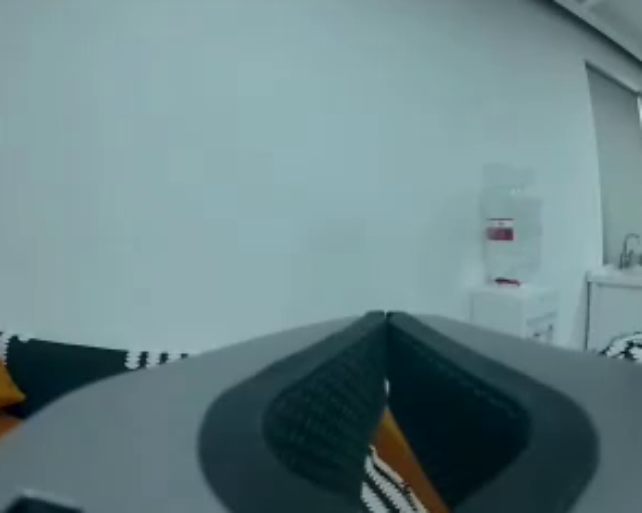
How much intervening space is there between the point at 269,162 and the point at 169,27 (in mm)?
612

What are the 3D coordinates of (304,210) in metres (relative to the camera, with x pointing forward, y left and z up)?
(1.164, 0.059, 0.157)

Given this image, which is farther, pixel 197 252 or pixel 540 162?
pixel 540 162

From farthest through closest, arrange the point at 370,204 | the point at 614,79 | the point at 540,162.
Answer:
the point at 614,79, the point at 540,162, the point at 370,204

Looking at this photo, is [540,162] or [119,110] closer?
[119,110]

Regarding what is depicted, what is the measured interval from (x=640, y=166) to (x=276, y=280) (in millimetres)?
3098

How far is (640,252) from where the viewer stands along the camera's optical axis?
1.767m

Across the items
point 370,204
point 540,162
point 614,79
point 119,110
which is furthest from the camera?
point 614,79

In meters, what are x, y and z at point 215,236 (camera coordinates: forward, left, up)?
(1.093, 0.345, 0.055)

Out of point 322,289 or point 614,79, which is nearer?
point 322,289

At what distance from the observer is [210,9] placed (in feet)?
3.170

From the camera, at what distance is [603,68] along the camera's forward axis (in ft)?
5.526

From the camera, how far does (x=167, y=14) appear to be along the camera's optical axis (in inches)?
36.56

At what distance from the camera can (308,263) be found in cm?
119.1

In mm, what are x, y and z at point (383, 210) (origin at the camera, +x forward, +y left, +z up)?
(1249, -236, 170)

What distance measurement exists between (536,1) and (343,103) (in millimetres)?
1700

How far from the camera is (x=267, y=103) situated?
1077 millimetres

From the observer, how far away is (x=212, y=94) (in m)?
1.024

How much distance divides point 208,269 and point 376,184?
669mm

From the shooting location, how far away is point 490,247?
1356mm

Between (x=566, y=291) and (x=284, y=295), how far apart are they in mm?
1575

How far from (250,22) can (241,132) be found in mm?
428

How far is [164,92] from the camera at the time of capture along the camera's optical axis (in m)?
0.981
